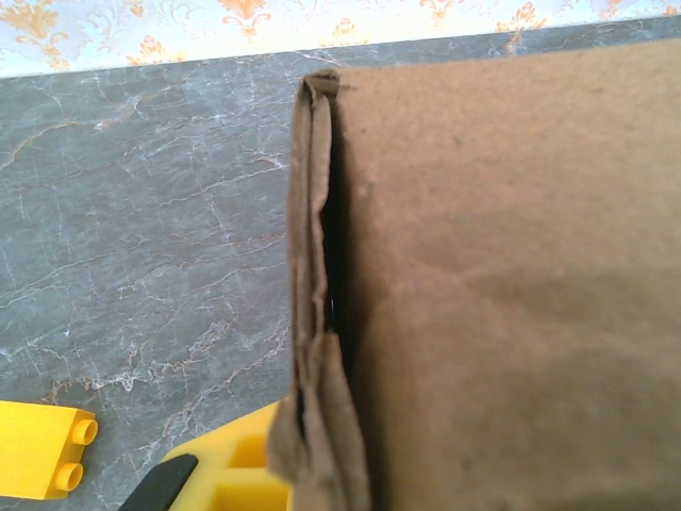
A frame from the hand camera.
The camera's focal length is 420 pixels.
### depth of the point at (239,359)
0.188 m

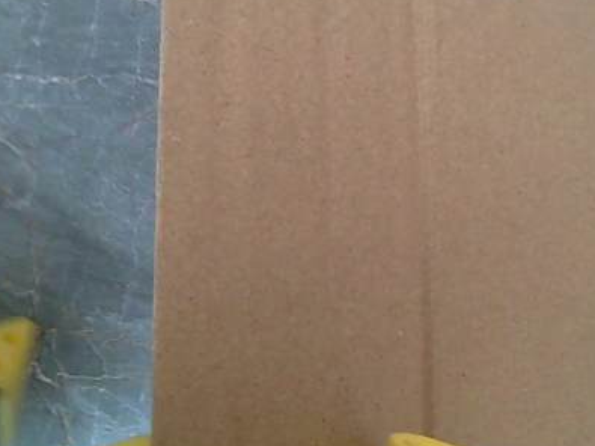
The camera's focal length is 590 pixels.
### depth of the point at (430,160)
0.118 m

